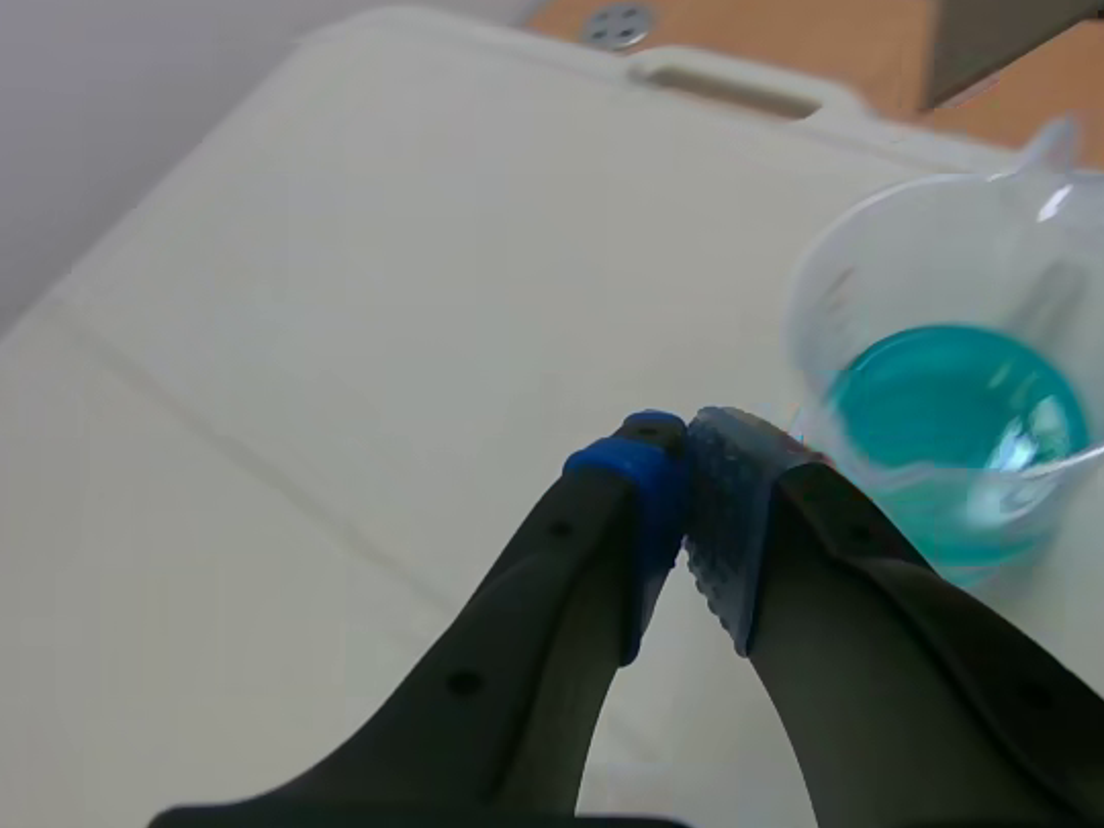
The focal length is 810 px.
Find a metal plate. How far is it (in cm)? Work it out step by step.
Location: (618, 25)
Edge pixels: (583, 26), (651, 26)
Span in pixels = 651 - 583 = 68 px
Physical span ≈ 6.8 cm
Depth = focal length * physical span / span in pixels = 810 * 6.8 / 68 = 81.0 cm
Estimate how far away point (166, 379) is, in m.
0.40
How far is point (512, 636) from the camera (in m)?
0.08
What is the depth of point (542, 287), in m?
0.37
